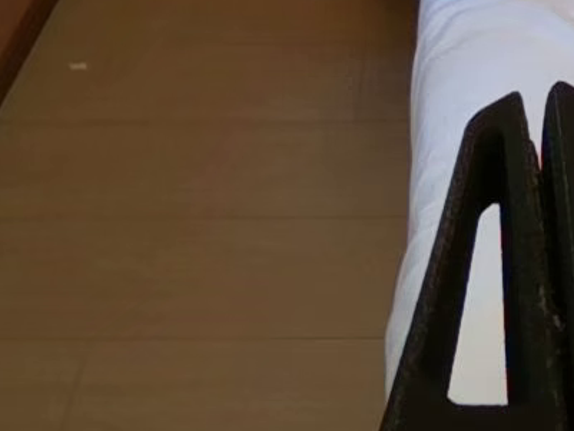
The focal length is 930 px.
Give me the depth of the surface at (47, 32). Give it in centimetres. 168.2 centimetres
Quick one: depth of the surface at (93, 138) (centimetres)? 147.6 centimetres
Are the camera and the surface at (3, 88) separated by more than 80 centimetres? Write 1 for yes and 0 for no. 1
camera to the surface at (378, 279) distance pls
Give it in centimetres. 121.7 centimetres
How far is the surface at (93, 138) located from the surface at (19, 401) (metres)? 0.452 metres
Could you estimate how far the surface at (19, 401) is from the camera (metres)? 1.173 metres
